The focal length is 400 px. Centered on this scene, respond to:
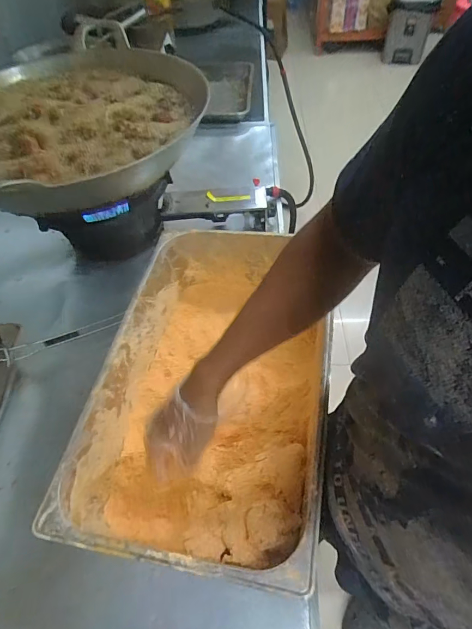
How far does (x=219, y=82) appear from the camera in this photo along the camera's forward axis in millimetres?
1306

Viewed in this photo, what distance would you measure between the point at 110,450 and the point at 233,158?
0.88 meters

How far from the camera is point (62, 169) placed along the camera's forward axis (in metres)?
0.67

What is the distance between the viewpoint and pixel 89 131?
0.74 m

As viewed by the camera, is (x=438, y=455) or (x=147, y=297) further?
(x=147, y=297)

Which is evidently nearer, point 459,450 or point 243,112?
point 459,450

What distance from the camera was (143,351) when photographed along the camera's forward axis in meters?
0.69

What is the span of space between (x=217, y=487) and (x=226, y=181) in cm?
81.6

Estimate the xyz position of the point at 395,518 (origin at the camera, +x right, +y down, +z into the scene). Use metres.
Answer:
(0.122, 0.155, 0.301)

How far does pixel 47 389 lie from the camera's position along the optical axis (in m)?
0.72

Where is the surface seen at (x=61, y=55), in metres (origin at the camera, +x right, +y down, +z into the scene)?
(-0.393, -0.584, 0.893)

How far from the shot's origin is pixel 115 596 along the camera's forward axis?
541 millimetres

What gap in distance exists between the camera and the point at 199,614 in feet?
1.71

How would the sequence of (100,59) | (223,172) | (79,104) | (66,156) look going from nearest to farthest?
(66,156) < (79,104) < (100,59) < (223,172)

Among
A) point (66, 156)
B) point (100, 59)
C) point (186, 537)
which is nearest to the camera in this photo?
point (186, 537)

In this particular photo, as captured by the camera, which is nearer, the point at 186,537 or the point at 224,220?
the point at 186,537

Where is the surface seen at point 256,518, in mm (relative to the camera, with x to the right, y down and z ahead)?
(25, 252, 489)

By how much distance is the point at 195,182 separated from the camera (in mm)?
1070

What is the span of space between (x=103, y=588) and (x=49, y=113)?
83.5cm

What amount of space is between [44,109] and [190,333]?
0.54 m

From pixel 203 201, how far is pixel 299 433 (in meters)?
0.58

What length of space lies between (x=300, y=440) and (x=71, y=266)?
0.66m

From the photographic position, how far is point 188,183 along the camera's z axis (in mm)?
1061
